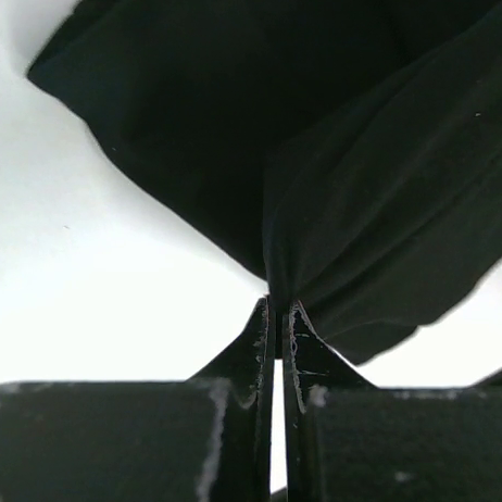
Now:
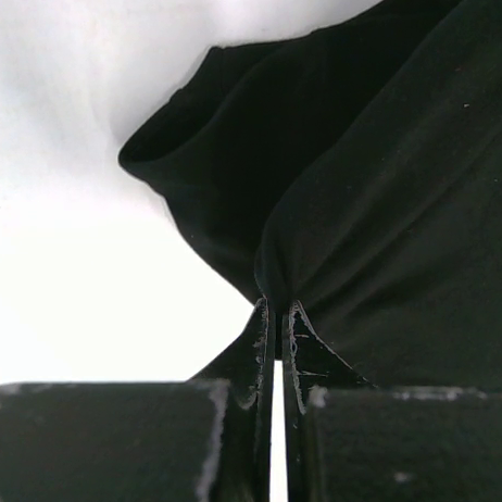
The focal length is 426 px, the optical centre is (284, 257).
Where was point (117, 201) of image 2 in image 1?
[33, 122]
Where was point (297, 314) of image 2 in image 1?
on the gripper
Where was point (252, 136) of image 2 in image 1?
[163, 41]
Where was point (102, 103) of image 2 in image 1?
[0, 13]
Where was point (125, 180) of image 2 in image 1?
[37, 99]
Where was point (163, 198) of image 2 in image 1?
[84, 121]
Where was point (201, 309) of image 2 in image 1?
[142, 241]
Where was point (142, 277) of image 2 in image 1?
[73, 207]
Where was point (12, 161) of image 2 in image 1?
out of view
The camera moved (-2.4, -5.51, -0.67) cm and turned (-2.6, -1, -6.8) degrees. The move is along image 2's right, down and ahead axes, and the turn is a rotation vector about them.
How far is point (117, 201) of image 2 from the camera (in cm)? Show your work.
In image 1: (33, 122)
Lens distortion: small
With the camera's turn undone = (33, 122) rotated by (2.6, 1, 6.8) degrees = (58, 73)
Disparity in y = 73 - 201 = -128 px
Pixels from centre = 73 - 257 = -184 px
Depth = (focal length * move down - pixels from centre * move ahead) / disparity = (426 * (-5.51) - (-184) * (-0.67)) / (-128) = (-2347.26 - 123.28) / (-128) = -2470.54 / (-128) = 19.3 cm
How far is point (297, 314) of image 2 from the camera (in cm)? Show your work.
In image 1: it moves with the camera, so can't triangulate
Estimated depth: about 12.7 cm
